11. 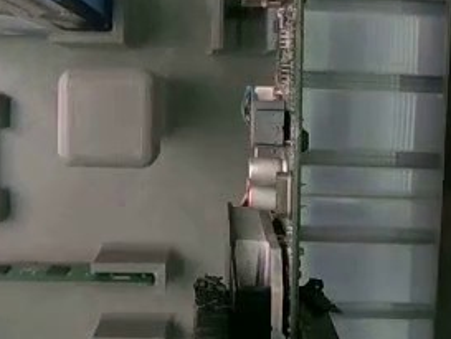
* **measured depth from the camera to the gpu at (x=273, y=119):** 0.15 m
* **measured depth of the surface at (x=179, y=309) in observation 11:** 0.34 m
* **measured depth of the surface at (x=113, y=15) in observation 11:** 0.28 m
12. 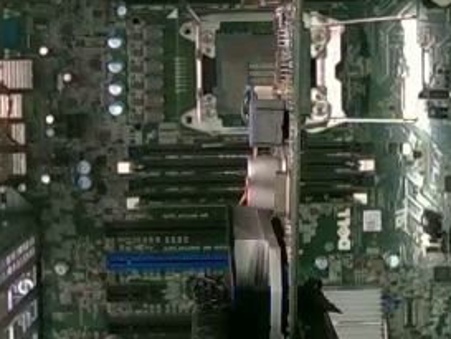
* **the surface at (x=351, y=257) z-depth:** 0.42 m
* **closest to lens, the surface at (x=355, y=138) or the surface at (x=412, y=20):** the surface at (x=412, y=20)
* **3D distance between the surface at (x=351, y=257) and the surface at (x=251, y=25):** 0.16 m
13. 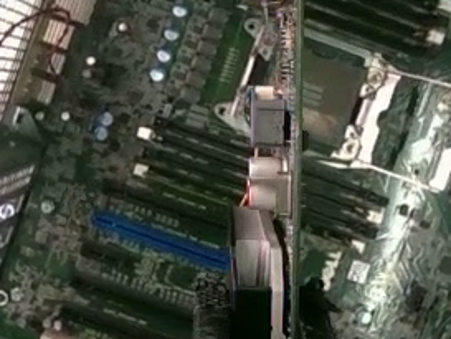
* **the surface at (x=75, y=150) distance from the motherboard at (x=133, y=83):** 0.05 m
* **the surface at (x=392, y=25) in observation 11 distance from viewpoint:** 0.33 m
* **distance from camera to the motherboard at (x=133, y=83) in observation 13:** 0.40 m
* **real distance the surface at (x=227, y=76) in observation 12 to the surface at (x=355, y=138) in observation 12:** 0.09 m
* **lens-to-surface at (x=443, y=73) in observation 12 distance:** 0.40 m
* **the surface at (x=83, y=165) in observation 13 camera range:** 0.41 m
